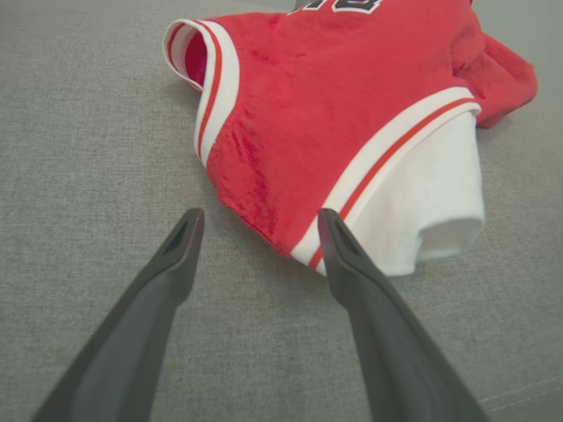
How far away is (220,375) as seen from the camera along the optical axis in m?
0.118

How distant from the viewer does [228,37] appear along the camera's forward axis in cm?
15.7

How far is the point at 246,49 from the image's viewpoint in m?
0.159

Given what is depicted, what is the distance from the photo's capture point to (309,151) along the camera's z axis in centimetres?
13.7

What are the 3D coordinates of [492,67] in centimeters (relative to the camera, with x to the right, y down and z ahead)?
(16.4, -11.2, 23.2)

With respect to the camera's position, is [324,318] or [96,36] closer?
[324,318]

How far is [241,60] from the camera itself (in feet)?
0.503

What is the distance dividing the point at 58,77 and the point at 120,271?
0.151 m

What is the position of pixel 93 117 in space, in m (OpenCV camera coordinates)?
(-0.114, -0.057, 0.160)

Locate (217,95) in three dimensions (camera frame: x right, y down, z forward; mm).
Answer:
(-32, -58, 139)

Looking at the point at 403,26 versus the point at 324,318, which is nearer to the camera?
the point at 324,318

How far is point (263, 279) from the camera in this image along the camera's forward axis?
13.9 cm

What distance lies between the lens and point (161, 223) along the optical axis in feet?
0.450

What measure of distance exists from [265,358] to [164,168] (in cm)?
10.9

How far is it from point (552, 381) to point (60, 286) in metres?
0.258

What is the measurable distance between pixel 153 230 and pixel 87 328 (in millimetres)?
49

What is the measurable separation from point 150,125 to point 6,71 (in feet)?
0.372

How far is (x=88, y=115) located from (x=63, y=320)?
0.120 m

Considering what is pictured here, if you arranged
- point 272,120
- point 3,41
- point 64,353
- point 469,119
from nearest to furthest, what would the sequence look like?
1. point 64,353
2. point 272,120
3. point 469,119
4. point 3,41

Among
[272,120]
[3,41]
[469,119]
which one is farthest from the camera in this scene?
[3,41]

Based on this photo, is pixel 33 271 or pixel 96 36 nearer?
pixel 33 271

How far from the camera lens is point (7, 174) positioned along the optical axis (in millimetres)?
126

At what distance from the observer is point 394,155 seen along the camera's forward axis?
0.460ft
